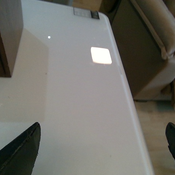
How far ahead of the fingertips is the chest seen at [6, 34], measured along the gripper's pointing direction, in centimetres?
29.9 centimetres.

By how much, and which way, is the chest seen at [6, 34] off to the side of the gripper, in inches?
Around 8.1 inches left.

